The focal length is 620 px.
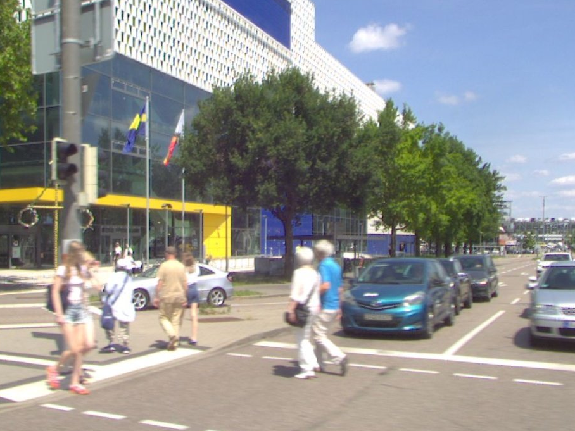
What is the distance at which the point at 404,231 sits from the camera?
6596 centimetres

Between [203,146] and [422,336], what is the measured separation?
75.3 ft

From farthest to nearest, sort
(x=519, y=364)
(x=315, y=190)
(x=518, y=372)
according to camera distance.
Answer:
(x=315, y=190) > (x=519, y=364) > (x=518, y=372)

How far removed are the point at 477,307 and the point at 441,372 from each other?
40.5 ft

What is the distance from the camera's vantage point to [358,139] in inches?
1329

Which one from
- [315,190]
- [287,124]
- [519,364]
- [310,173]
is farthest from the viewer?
[315,190]

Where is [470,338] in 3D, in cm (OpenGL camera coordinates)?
(338, -224, -1206)

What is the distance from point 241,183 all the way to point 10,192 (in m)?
17.1

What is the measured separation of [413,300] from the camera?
1184cm

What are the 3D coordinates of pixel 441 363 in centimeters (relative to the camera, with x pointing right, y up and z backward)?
(222, -209, -932)

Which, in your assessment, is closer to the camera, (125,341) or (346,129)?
(125,341)

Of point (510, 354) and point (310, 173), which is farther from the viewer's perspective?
point (310, 173)

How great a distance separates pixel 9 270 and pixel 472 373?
116 ft

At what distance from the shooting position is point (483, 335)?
1262 cm

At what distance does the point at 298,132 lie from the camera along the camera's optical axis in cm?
2841

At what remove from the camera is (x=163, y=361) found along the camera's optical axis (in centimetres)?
910

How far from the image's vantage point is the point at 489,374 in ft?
27.7

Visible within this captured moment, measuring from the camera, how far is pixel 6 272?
36420 mm

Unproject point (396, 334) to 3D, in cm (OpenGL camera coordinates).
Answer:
(195, -210, -1155)

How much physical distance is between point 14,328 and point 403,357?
27.6 ft

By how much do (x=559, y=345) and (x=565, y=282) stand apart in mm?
1510

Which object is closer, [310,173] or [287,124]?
[287,124]

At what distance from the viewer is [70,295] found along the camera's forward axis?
699 cm
